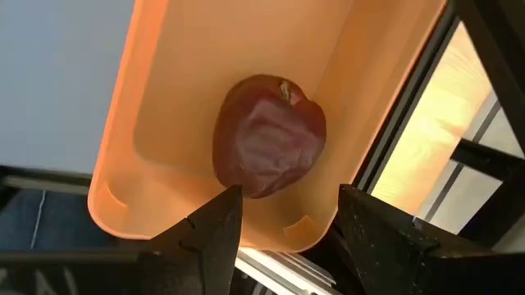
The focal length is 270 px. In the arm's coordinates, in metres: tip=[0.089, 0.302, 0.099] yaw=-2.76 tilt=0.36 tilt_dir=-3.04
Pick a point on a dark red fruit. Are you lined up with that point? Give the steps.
Dark red fruit: at (271, 127)
Going straight down, the gripper lands at: (256, 151)
Offset right in the picture ~ 0.009 m
Offset up in the picture ~ 0.012 m
Picture right, in the arm's axes = (cos(yaw), sin(yaw)) = (cos(-2.76), sin(-2.76)) = (-0.928, -0.372)
Picture up, in the arm's axes = (-sin(yaw), cos(yaw)) = (0.372, -0.928)
Move = offset right * picture right + offset up * picture up = 0.009 * (-0.928, -0.372) + 0.012 * (0.372, -0.928) = (-0.004, -0.014) m
Goal = tip + move = (0.089, 0.302) + (-0.004, -0.014) = (0.085, 0.288) m
Length of the move = sqrt((-0.004)**2 + (-0.014)**2) = 0.015 m
Lined up (within 0.02 m)? 0.015 < 0.02, so yes
